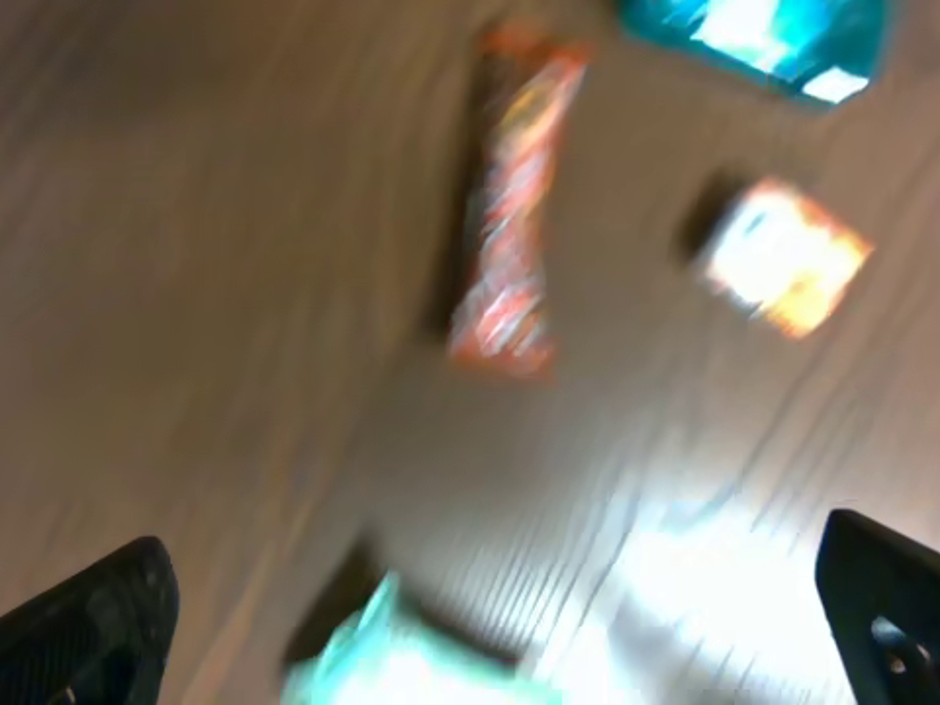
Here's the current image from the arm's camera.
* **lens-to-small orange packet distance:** 0.340 metres
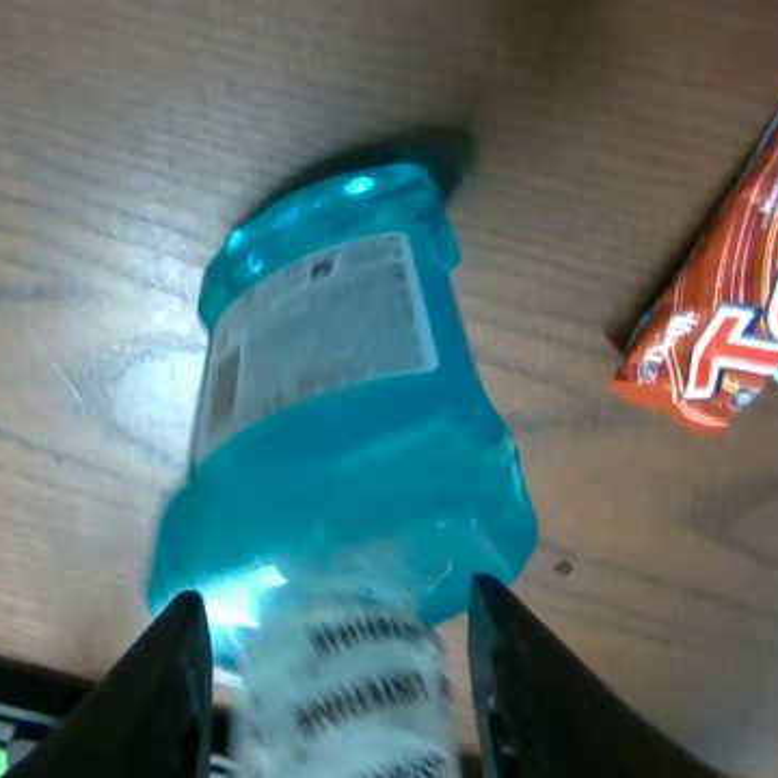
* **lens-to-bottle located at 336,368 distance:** 0.145 metres
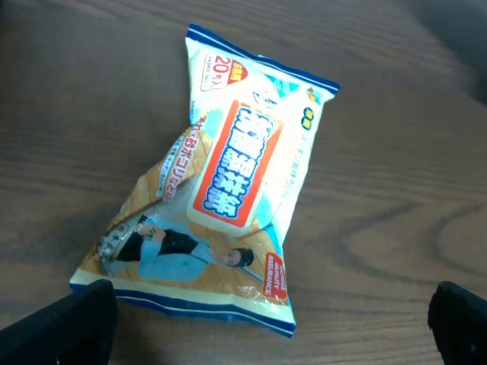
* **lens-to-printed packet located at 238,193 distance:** 0.229 metres
